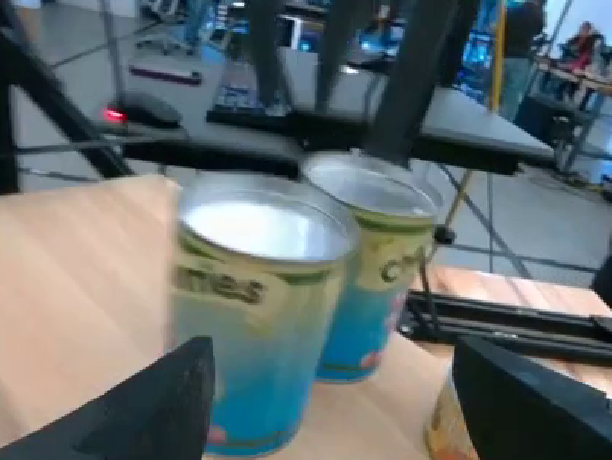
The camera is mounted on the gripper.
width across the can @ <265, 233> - 5.6 centimetres
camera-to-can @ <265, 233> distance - 16.4 centimetres
